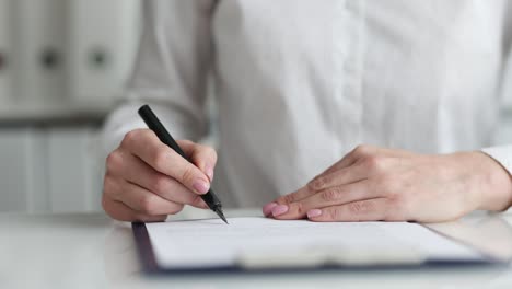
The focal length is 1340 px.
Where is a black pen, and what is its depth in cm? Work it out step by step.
Location: (176, 148)
Edges: (142, 105), (227, 222)
Apparent size = √((227 - 142)² + (222 - 105)²) = 145 px
Physical size ≈ 11.2 cm
Depth = focal length · physical size / apparent size = 1340 · 11.2 / 145 = 103.5 cm
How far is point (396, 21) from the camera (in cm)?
123.5
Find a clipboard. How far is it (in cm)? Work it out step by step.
Location: (306, 262)
Edges: (139, 258), (503, 262)
Apparent size = √((503 - 139)² + (262 - 258)²) = 364 px
Physical size ≈ 22.7 cm
Depth = focal length · physical size / apparent size = 1340 · 22.7 / 364 = 83.6 cm
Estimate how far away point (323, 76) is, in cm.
124.9
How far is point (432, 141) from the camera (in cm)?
124.6
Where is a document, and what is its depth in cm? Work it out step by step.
Location: (297, 243)
Edges: (152, 243), (480, 256)
Apparent size = √((480 - 152)² + (256 - 243)²) = 328 px
Physical size ≈ 21.6 cm
Depth = focal length · physical size / apparent size = 1340 · 21.6 / 328 = 88.2 cm
